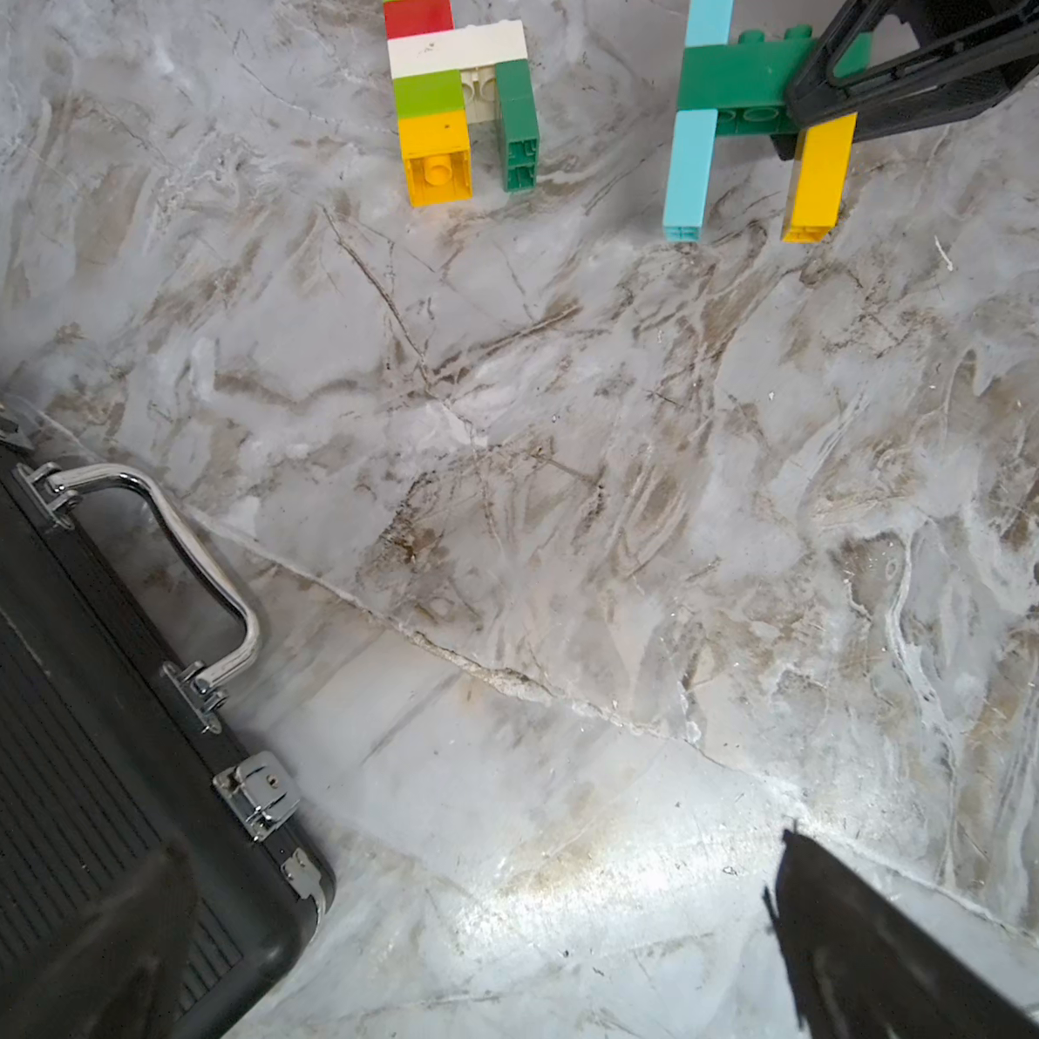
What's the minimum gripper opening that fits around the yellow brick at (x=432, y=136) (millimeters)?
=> 31mm or so.
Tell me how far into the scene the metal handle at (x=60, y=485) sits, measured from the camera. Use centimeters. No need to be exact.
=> The metal handle at (x=60, y=485) sits about 26cm away.
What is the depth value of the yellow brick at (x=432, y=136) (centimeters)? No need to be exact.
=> Close to 27cm.
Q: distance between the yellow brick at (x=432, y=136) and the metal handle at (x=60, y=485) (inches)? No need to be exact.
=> The distance is about 9in.
